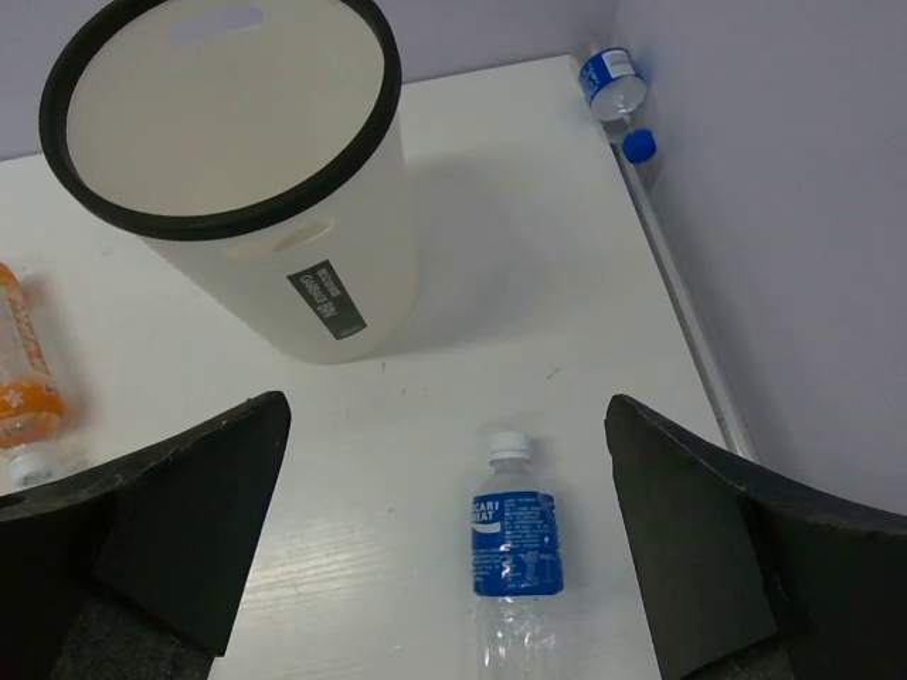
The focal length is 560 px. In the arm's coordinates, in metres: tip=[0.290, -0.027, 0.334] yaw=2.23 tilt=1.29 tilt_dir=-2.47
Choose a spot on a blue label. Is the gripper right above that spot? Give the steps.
Blue label: pixel (515, 524)
Where the gripper would land: (482, 518)
Offset right in the image ≈ 0.023 m
Offset up in the image ≈ -0.005 m
Image right, in the arm's axes = (cos(yaw), sin(yaw)) = (cos(2.23), sin(2.23)) = (-0.612, 0.790)
Image up, in the arm's axes = (-sin(yaw), cos(yaw)) = (-0.790, -0.612)
Move = offset right × image right + offset up × image up = 0.023 × (-0.612, 0.790) + (-0.005) × (-0.790, -0.612) = (-0.010, 0.021) m
New position = tip + move = (0.290, -0.027) + (-0.010, 0.021) = (0.280, -0.006) m
Distance to move = √((-0.010)² + 0.021²) = 0.023 m
Lined up (within 0.02 m)? 0.023 ≥ 0.02, so no
